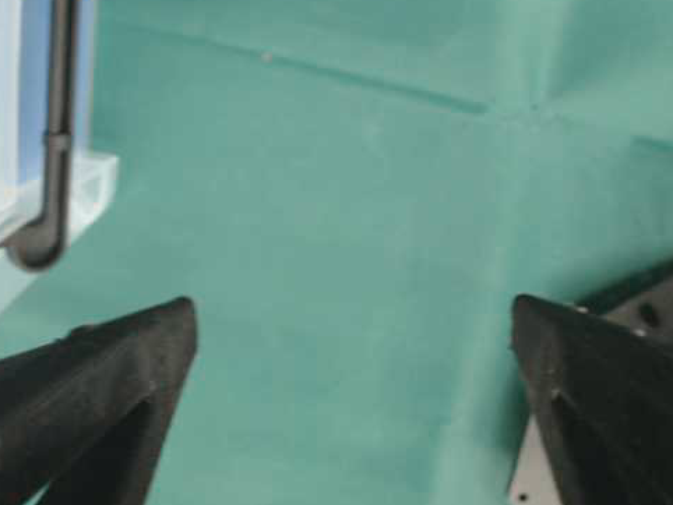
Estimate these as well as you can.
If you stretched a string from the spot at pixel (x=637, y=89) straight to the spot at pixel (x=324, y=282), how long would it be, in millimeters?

160 millimeters

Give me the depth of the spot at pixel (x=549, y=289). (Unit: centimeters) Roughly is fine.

Roughly 41 centimeters.

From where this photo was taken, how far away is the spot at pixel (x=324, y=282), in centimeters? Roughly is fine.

It's about 42 centimeters away.

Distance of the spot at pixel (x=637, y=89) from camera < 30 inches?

yep

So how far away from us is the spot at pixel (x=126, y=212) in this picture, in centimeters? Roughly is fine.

Its depth is about 42 centimeters.

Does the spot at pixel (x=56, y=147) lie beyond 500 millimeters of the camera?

nope

